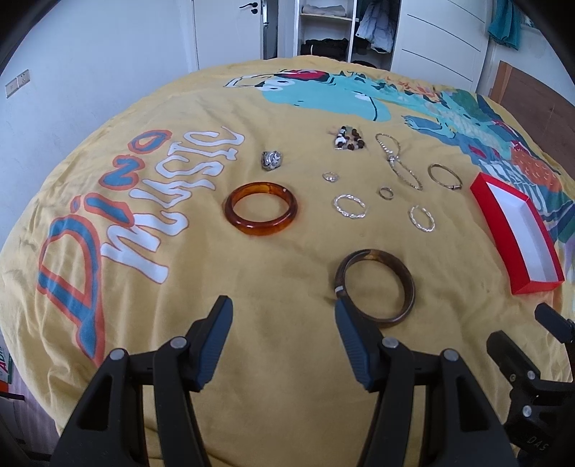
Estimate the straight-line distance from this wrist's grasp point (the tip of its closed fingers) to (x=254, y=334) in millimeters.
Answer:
44

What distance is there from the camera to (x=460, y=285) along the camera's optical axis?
0.582ft

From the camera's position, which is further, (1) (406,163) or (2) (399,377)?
(1) (406,163)

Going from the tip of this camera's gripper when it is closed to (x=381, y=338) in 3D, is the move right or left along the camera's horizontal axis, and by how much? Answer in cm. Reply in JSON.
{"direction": "right", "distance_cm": 3.9}

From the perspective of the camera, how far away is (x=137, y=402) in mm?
51

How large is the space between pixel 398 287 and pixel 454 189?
0.238m

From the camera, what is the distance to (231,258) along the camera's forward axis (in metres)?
0.188

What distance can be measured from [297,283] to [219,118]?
0.352 metres

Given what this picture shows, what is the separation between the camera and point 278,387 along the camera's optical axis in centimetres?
12.8

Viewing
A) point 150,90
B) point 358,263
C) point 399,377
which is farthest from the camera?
point 150,90

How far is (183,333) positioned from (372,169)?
0.298m

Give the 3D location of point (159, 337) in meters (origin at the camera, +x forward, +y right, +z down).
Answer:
(0.139, -0.096, 0.074)

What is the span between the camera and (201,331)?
83 millimetres

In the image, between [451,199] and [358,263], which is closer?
[358,263]

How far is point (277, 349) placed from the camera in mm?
144

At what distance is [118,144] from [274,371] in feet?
1.635

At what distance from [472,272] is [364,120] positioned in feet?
1.132

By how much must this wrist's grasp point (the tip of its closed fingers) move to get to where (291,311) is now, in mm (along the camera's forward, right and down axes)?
(32, 6, 18)

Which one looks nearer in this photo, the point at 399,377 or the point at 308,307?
the point at 399,377

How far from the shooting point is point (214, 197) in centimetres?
23.2

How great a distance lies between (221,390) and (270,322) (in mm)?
64

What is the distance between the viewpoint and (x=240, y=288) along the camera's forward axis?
0.564ft

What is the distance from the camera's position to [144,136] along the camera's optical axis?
1.111ft

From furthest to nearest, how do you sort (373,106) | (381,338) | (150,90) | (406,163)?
(150,90) → (373,106) → (406,163) → (381,338)

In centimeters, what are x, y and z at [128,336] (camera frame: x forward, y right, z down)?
(13.6, -12.9, 7.7)

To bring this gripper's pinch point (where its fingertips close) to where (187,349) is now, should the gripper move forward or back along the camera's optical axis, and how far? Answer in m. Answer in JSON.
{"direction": "back", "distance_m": 0.060}

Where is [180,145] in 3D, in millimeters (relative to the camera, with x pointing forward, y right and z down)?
(302, -167, -156)
